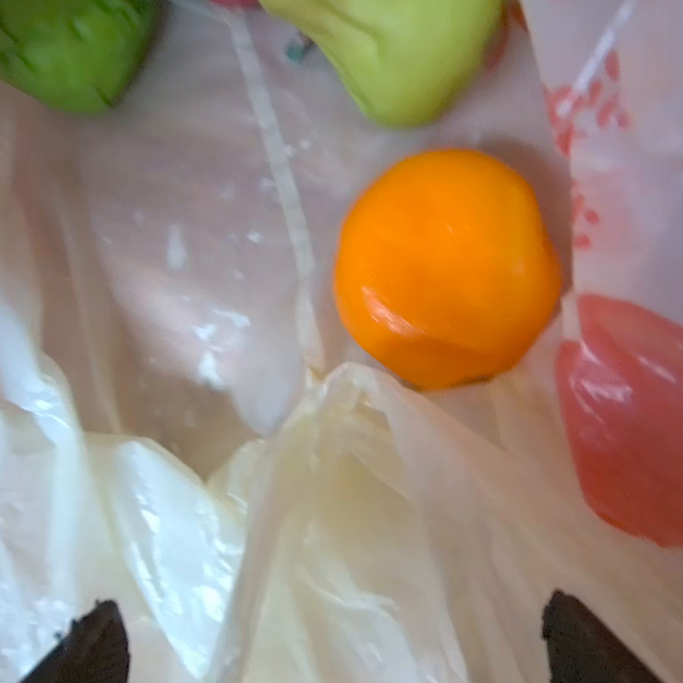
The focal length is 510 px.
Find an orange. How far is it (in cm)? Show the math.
Pixel: (447, 267)
Endpoints: (402, 160), (481, 377)
Size in the image = √((481 - 402)² + (377 - 160)²) = 231 px
Actual size ≈ 7.1 cm
Distance = focal length · actual size / size in the image = 510 · 7.1 / 231 = 15.7 cm
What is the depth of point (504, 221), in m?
0.155
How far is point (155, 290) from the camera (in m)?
0.233
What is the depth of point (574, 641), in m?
0.083
